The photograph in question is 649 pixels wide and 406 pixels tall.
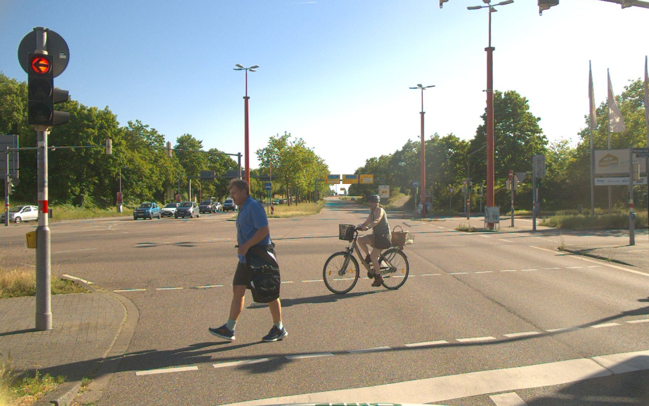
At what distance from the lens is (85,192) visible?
67.1 m

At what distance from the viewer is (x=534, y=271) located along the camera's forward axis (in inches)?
496

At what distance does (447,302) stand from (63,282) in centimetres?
666

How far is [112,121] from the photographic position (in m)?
65.0

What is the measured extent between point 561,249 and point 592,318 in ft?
37.6

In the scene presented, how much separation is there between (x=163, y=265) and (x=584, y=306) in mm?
9238

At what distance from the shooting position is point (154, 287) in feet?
33.1

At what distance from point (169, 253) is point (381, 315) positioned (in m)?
10.3

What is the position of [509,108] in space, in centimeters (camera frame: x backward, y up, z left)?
(-6694, 1071, -2201)

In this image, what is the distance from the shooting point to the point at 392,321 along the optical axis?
7187 millimetres

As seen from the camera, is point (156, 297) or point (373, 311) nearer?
point (373, 311)

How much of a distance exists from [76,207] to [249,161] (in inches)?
1190

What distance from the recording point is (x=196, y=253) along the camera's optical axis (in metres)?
16.1

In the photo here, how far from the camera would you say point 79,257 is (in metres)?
15.0

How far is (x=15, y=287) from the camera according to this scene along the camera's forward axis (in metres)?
9.35

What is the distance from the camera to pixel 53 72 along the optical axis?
6507 millimetres

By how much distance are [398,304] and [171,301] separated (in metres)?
3.62

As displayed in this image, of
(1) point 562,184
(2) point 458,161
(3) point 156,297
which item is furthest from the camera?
(2) point 458,161

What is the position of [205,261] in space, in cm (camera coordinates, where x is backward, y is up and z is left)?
(-1402, -152, 321)

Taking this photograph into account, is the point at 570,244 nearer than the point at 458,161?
Yes

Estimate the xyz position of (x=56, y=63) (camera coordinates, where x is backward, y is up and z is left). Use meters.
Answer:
(-6.73, 1.60, 3.36)

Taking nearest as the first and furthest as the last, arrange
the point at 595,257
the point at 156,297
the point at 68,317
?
the point at 68,317 → the point at 156,297 → the point at 595,257

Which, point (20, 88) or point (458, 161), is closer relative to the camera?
point (458, 161)
